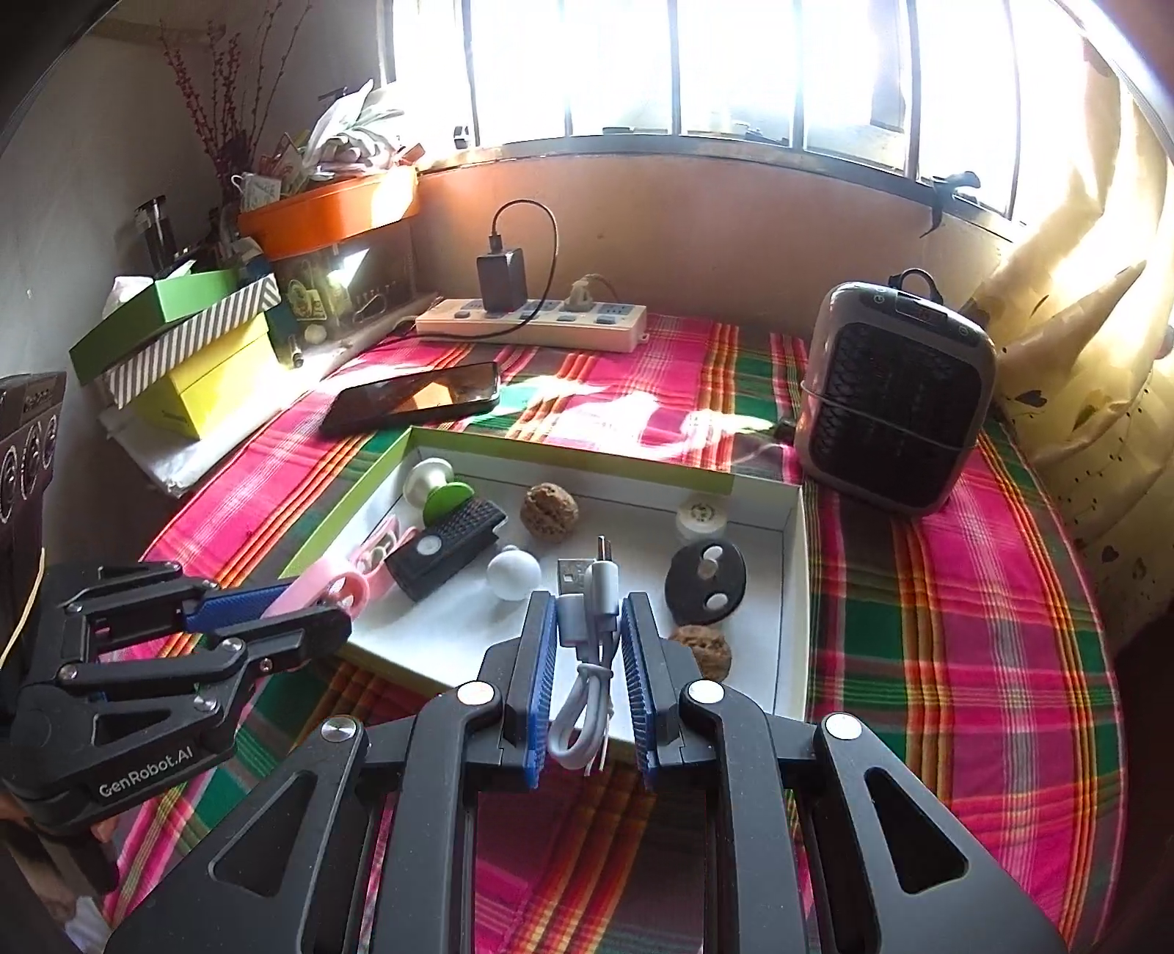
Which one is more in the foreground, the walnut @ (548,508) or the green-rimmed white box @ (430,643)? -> The nearer one is the green-rimmed white box.
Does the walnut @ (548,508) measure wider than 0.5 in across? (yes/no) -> Yes
